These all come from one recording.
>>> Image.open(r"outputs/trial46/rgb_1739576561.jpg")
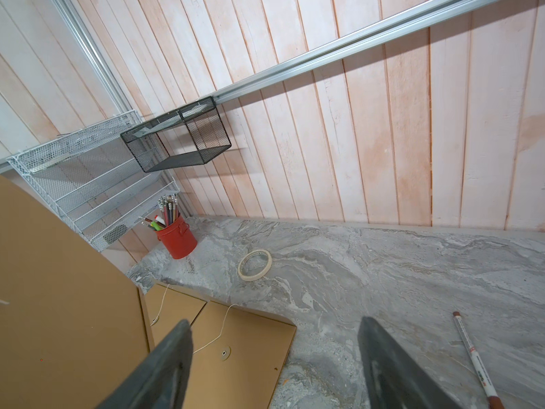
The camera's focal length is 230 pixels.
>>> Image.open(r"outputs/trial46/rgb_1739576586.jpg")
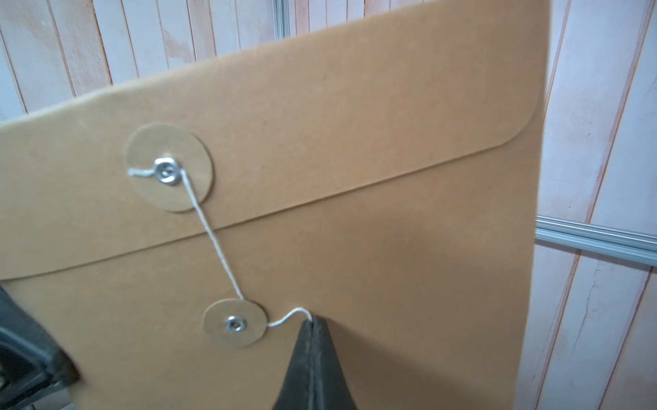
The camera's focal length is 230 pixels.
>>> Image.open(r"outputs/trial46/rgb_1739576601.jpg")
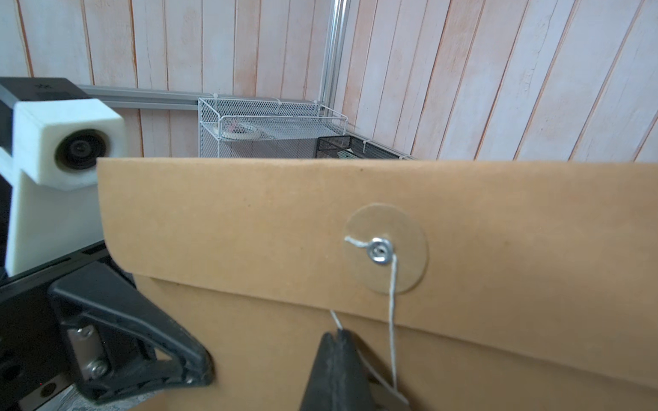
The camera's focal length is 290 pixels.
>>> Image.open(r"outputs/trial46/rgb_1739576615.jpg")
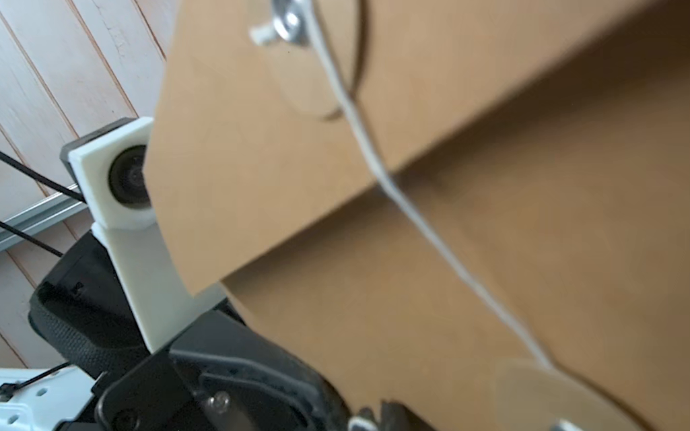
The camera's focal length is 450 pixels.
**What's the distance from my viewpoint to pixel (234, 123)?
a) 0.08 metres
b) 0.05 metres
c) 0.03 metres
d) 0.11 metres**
a)

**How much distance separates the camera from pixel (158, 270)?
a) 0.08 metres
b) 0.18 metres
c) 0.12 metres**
b)

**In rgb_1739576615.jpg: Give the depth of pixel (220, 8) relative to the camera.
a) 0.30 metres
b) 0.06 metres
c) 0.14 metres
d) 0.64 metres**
b)

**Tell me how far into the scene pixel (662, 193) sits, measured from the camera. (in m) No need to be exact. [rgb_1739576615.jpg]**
0.04 metres.

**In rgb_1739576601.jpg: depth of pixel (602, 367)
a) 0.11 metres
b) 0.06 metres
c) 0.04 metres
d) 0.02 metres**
b)

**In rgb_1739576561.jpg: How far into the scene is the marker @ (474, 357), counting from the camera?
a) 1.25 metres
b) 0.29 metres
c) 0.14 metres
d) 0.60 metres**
b)

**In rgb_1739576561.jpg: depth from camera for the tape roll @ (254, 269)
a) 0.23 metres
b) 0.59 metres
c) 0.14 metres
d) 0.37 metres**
b)

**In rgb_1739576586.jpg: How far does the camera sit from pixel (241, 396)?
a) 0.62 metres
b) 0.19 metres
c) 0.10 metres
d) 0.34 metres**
c)

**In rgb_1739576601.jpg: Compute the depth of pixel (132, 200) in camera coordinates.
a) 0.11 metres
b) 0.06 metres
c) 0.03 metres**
a)

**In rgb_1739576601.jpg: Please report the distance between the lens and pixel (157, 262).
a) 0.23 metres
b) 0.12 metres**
b)

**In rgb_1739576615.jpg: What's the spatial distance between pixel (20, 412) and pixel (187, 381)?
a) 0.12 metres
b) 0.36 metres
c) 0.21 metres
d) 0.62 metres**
c)

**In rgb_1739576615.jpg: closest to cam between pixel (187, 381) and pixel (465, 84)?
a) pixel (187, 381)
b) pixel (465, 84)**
b)

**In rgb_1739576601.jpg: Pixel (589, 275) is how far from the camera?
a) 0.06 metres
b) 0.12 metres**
a)

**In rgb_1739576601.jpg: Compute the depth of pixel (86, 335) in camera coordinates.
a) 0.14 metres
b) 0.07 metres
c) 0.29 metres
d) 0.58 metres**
a)

